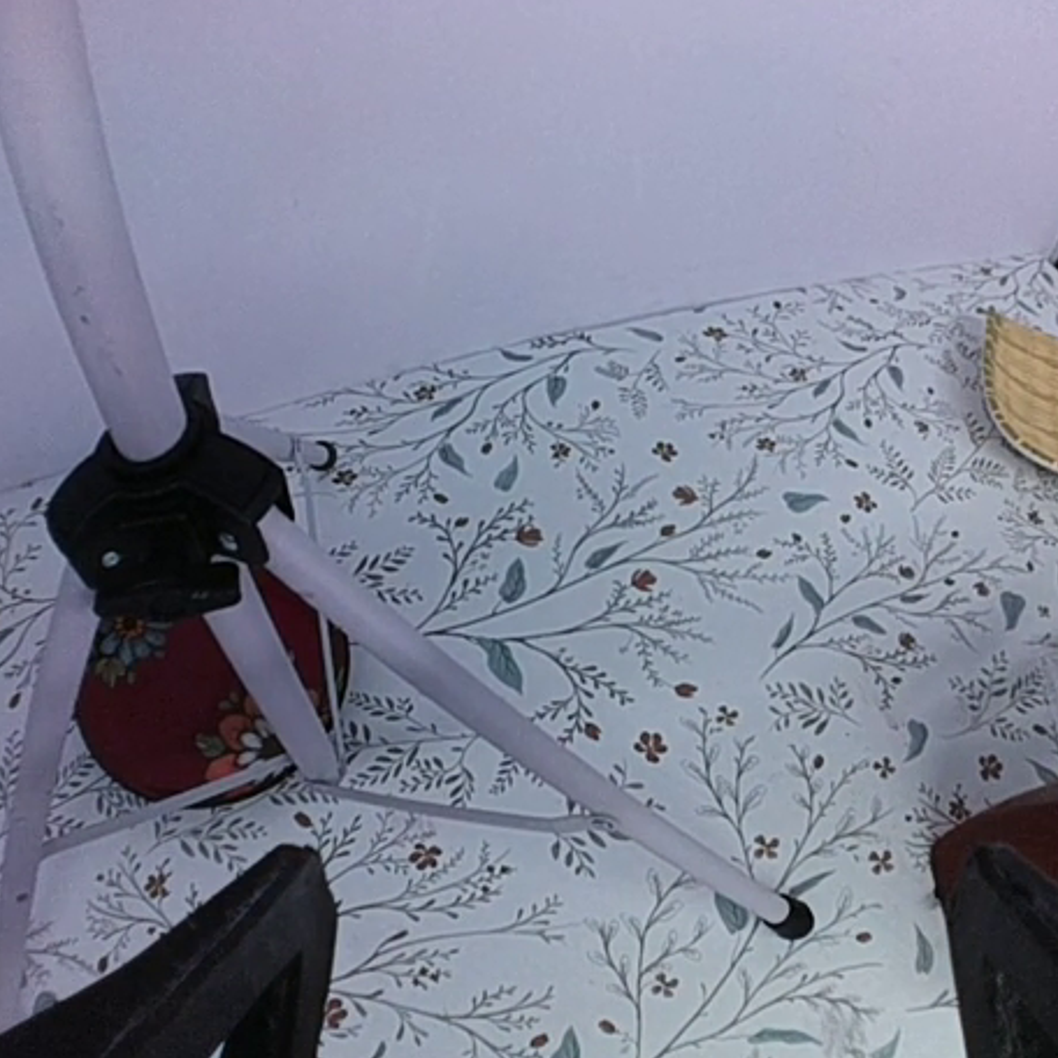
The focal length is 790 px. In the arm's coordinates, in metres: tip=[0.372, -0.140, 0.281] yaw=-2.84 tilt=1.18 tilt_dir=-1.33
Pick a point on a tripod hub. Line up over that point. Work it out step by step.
Tripod hub: at (161, 520)
Spot straight below the gripper: (557, 1023)
Offset right in the image ~ -0.105 m
Offset up in the image ~ 0.077 m
Image right, in the arm's axes = (cos(yaw), sin(yaw)) = (cos(-2.84), sin(-2.84)) = (-0.955, -0.297)
Image up, in the arm's axes = (-sin(yaw), cos(yaw)) = (0.297, -0.955)
Move = offset right * image right + offset up * image up = -0.105 * (-0.955, -0.297) + 0.077 * (0.297, -0.955) = (0.123, -0.042) m
Goal = tip + move = (0.372, -0.140) + (0.123, -0.042) = (0.495, -0.182) m
Distance to move = sqrt(0.123**2 + (-0.042)**2) = 0.130 m
Lined up to begin with (within 0.02 m)? 0.130 >= 0.02, so no
